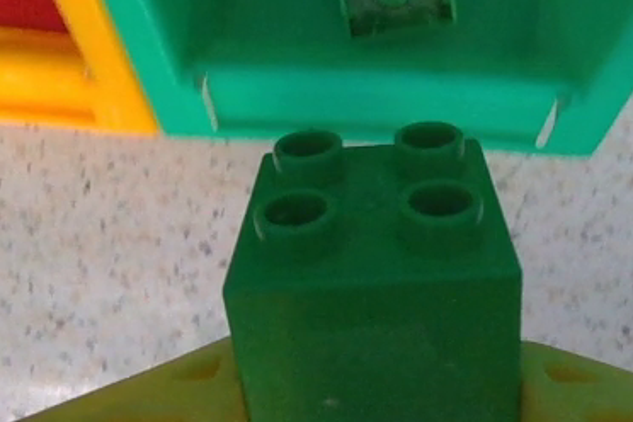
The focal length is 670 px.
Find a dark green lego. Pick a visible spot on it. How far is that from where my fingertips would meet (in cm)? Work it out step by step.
Where the fingertips would meet: at (386, 373), depth ≈ 9.3 cm
Dark green lego: at (371, 288), depth ≈ 7.0 cm
Ahead = object depth - fingertip depth = 7.0 - 9.3 = -2.3 cm
Right of the fingertips ≈ -0.2 cm
Down from the fingertips ≈ -1.8 cm
Straight-line distance = √(ahead² + right² + down²) = √((-2.3)² + (-0.2)² + (-1.8)²) = 2.9 cm
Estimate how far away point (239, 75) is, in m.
0.167
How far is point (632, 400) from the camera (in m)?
0.071
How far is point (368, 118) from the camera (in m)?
0.181
